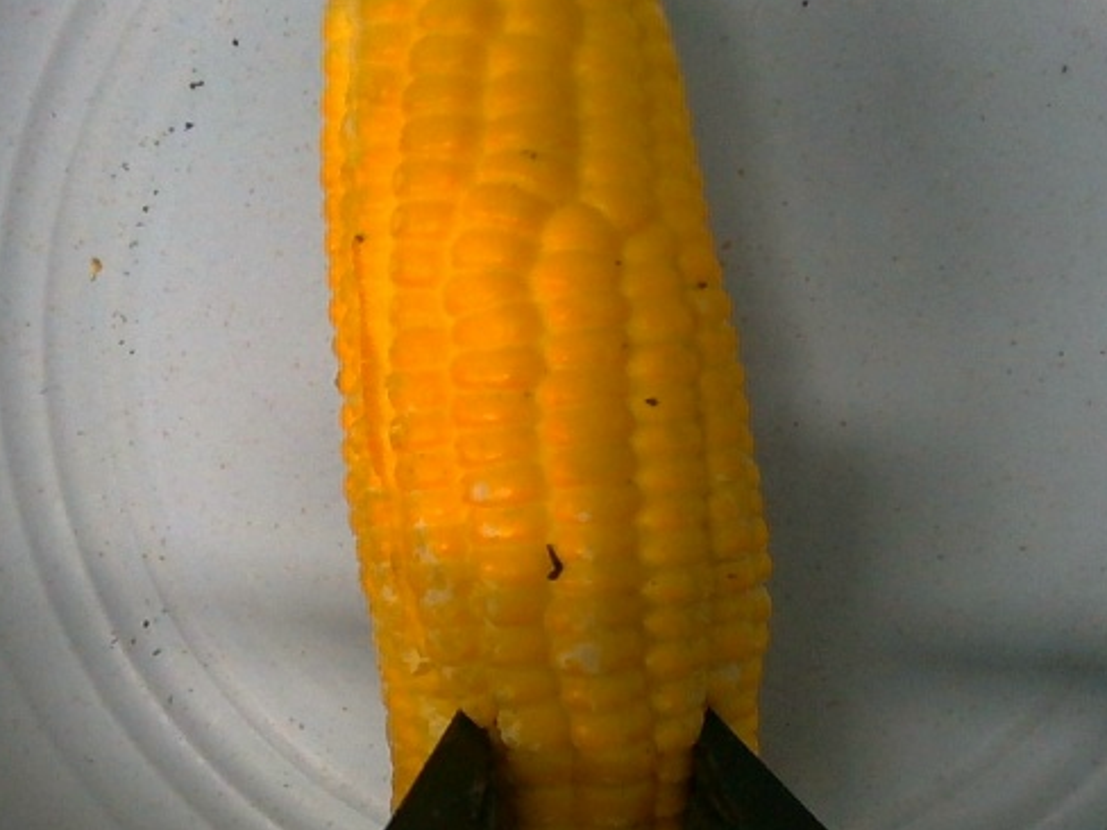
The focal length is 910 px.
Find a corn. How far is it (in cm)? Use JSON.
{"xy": [556, 486], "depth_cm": 8.2}
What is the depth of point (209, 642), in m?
0.140
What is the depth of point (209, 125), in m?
0.129
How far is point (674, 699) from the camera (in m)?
0.086
